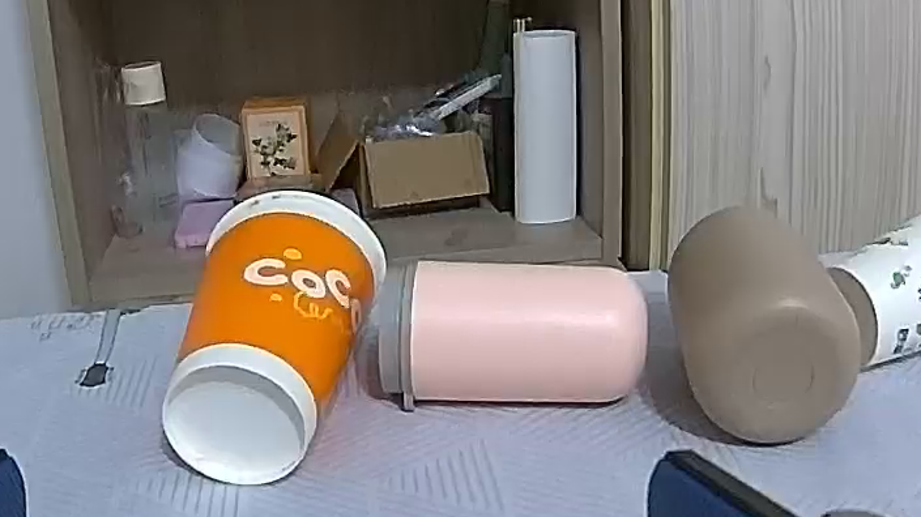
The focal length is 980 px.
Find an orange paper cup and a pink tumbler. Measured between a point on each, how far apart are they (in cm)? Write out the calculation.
Orange paper cup: pixel (272, 341), depth: about 38.0 cm
Pink tumbler: pixel (517, 334), depth: about 40.6 cm
Gap across the image: about 10.2 cm
Depth gap = 40.6 - 38.0 = 2.6 cm
Distance = sqrt(gap across the image^2 + depth gap^2) = sqrt(10.2^2 + 2.6^2) = 10.5 cm
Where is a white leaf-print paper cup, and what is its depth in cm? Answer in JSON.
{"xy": [919, 298], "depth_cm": 39.9}
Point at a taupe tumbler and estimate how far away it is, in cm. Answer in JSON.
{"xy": [766, 344], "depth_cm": 35.2}
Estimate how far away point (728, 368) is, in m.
0.36
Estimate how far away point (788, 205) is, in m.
0.77
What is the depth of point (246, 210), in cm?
47.5
